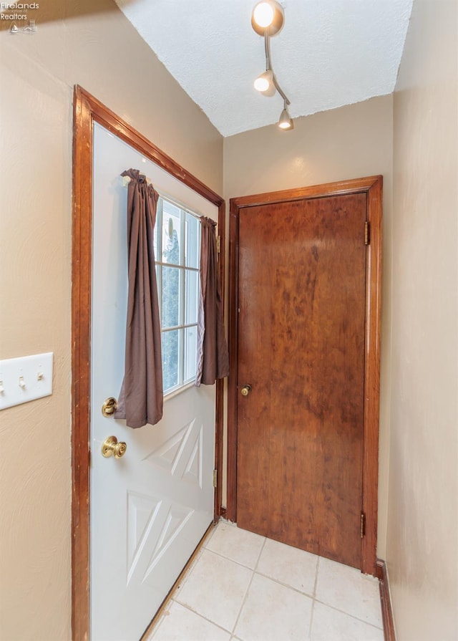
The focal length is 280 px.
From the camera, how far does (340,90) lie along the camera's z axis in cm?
140

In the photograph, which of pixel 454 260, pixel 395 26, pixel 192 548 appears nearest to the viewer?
pixel 454 260

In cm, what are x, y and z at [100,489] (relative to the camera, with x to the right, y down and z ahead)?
(-45, 59, 96)

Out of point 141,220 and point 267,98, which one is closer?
point 141,220

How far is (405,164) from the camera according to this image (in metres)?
1.11

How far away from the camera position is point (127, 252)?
104cm

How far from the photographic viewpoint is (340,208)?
1507mm

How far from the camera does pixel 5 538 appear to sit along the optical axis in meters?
0.69

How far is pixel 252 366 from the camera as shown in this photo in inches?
68.3

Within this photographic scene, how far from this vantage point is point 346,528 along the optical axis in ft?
5.02

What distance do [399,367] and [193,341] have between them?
1.00m

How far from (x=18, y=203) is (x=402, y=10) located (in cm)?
147

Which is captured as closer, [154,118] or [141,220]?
[141,220]

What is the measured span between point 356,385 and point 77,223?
1.48 metres

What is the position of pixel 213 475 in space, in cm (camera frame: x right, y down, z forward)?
(-10, 99, 176)

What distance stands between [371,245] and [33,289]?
4.83 ft

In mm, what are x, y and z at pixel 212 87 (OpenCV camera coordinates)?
(-84, -1168, 1387)

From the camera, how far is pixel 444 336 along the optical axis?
2.12 feet

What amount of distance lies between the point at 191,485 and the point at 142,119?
1.77 meters

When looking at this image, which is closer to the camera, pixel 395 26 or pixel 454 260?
pixel 454 260

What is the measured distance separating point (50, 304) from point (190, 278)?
796 millimetres

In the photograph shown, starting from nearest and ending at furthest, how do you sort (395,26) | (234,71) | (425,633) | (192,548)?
(425,633), (395,26), (234,71), (192,548)

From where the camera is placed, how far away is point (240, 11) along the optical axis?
1.02 m
